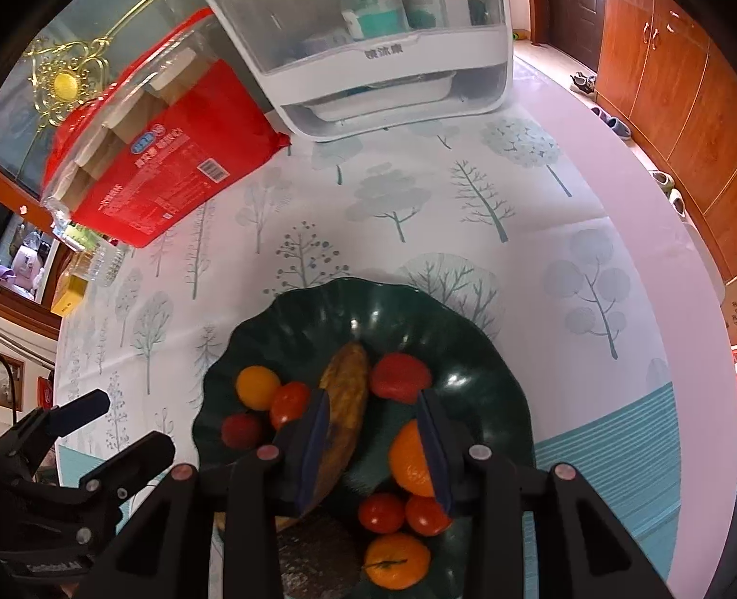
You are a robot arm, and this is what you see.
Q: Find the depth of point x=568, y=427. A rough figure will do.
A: 15 cm
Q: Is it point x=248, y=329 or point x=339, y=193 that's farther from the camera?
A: point x=339, y=193
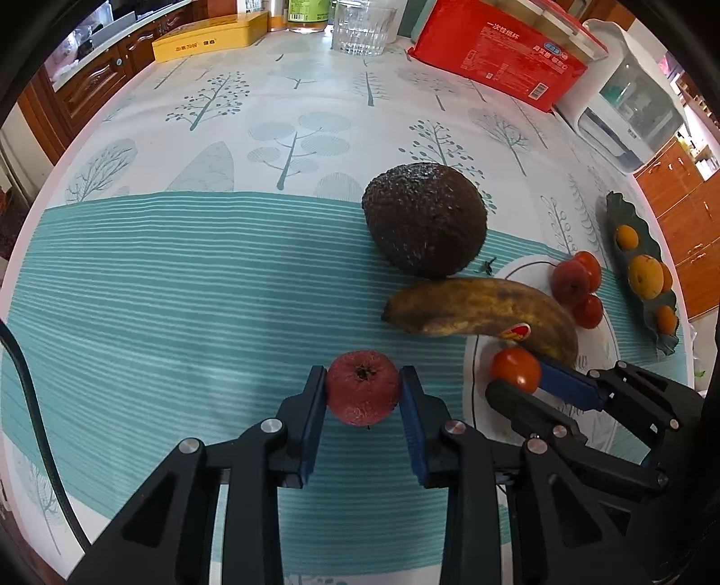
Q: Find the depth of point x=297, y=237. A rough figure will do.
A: 16 cm
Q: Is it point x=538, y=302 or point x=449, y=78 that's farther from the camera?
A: point x=449, y=78
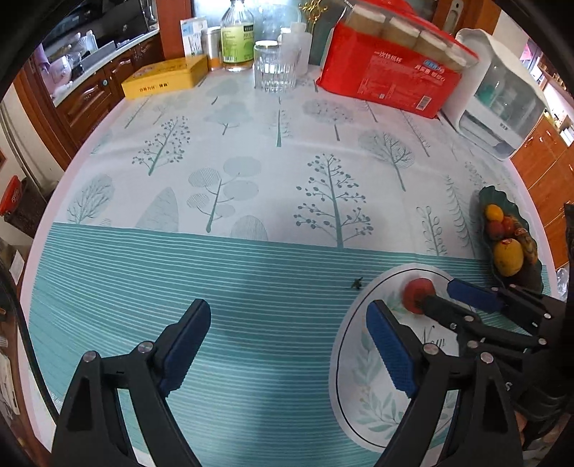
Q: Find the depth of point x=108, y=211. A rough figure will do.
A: 20 cm
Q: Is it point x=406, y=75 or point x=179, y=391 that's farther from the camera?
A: point x=406, y=75
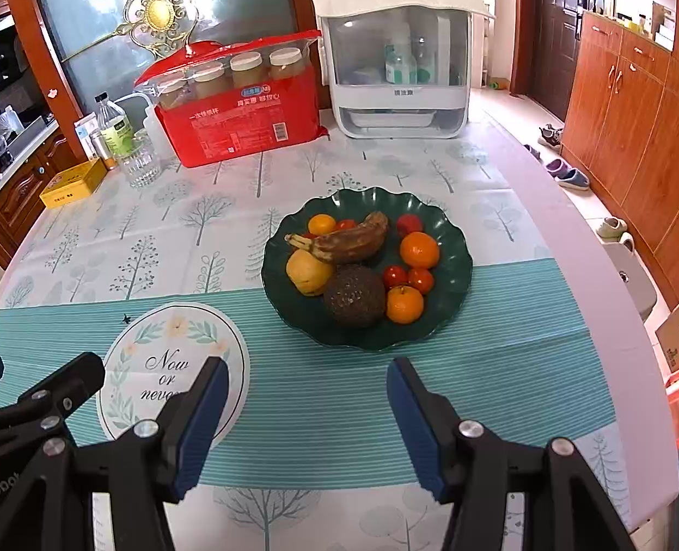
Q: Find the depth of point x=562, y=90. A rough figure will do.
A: 200 cm
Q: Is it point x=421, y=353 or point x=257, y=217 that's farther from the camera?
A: point x=257, y=217
